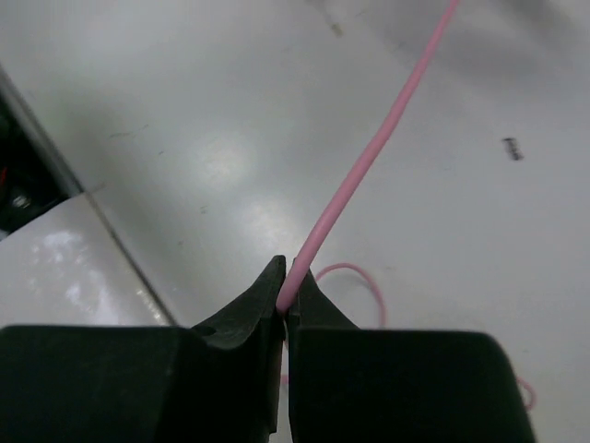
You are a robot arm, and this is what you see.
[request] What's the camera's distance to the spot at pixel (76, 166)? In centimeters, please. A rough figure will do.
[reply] 38 centimeters
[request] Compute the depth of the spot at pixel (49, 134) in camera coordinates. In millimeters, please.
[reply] 390 millimeters
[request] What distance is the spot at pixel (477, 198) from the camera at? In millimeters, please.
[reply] 376 millimeters
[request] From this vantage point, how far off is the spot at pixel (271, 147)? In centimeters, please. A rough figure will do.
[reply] 39 centimeters
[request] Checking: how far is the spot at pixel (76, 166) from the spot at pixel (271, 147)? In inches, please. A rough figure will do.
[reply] 8 inches
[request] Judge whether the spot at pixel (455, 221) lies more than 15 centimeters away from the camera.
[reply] yes
